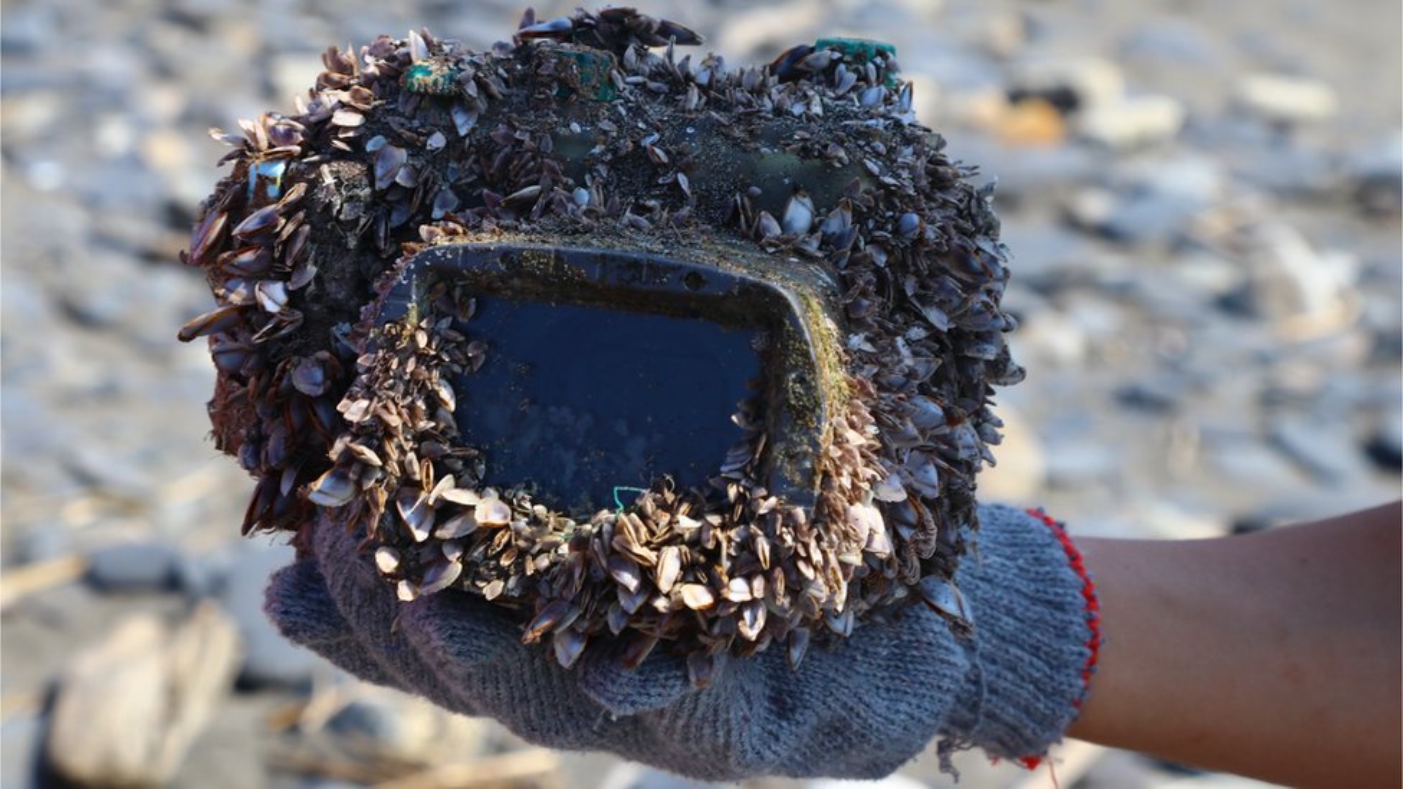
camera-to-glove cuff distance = 54 centimetres
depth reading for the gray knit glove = 49 centimetres
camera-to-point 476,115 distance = 49 centimetres
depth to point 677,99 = 50 centimetres
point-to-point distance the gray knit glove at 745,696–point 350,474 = 10 centimetres
